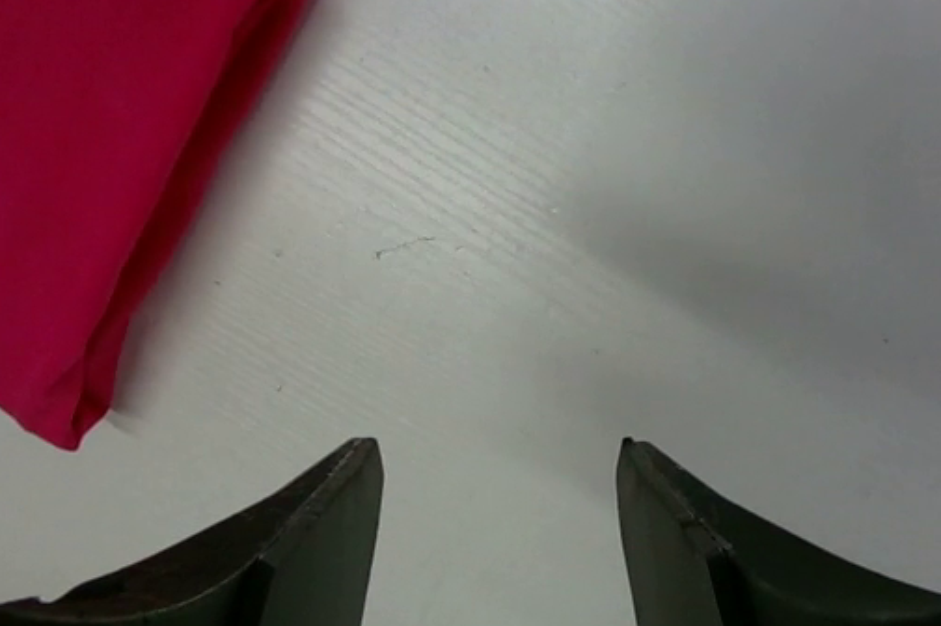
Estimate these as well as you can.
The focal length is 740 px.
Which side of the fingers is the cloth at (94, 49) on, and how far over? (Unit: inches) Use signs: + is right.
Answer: -4.6
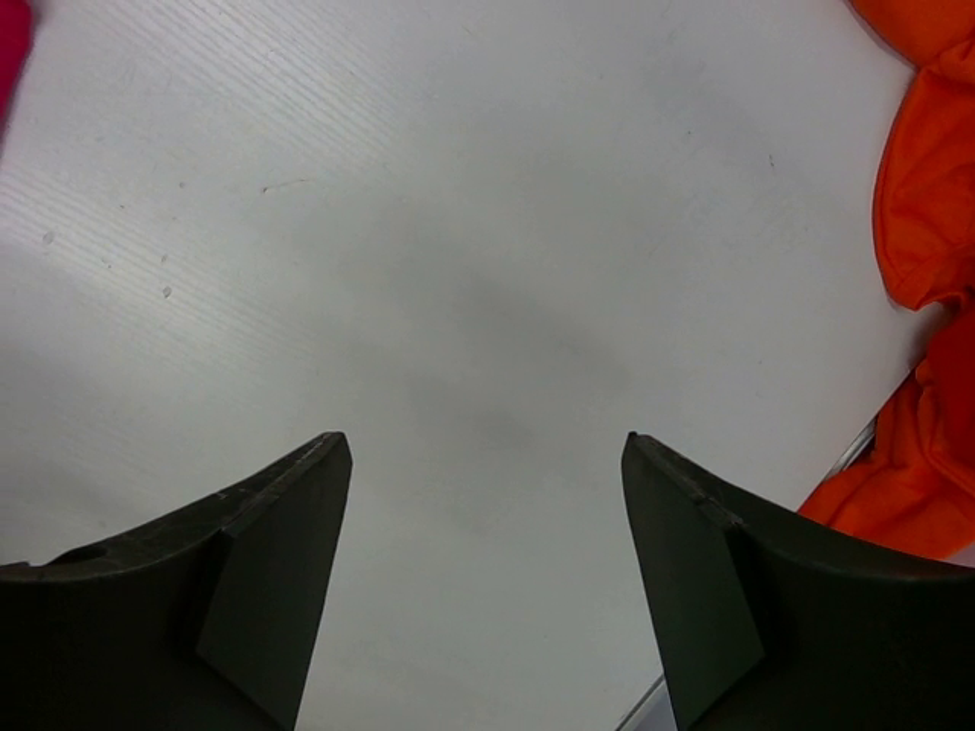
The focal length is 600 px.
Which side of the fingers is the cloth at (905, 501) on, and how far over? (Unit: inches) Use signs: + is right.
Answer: +10.7
